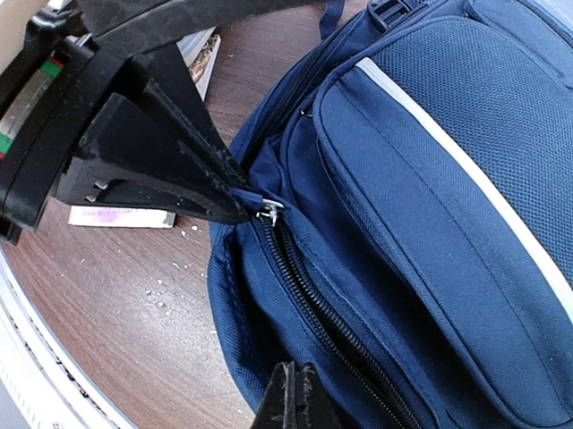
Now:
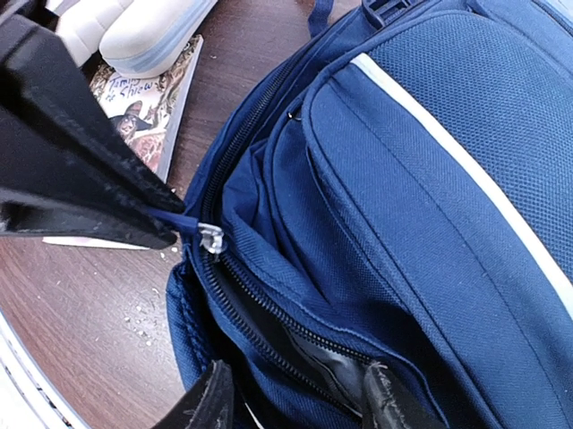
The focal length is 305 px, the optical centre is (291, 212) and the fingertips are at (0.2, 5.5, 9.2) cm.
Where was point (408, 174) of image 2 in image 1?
[405, 163]
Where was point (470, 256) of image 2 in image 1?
[459, 233]
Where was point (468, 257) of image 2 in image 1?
[457, 234]
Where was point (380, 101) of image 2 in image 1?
[381, 100]
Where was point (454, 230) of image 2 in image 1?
[444, 210]
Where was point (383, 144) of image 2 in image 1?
[383, 137]
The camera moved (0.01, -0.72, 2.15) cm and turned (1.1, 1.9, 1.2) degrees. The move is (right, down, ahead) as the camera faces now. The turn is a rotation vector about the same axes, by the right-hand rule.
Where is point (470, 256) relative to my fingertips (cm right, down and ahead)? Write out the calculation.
Match in image 1: (459, 233)
Lens distortion: too large to triangulate
Depth by eye ≈ 9.7 cm
Right of the camera ≈ 6.5 cm
Down from the camera ≈ 1.6 cm
From the fingertips = (right, down, depth) - fingertips = (6.5, 1.6, 9.7) - (0.2, 5.5, 9.2) = (6.3, -3.9, 0.5) cm
Between the fingers? no
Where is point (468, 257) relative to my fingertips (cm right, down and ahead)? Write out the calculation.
Match in image 1: (457, 234)
Lens distortion: too large to triangulate
Depth by eye ≈ 9.7 cm
Right of the camera ≈ 6.4 cm
Down from the camera ≈ 1.6 cm
From the fingertips = (right, down, depth) - fingertips = (6.4, 1.6, 9.7) - (0.2, 5.5, 9.2) = (6.2, -3.9, 0.5) cm
Between the fingers? no
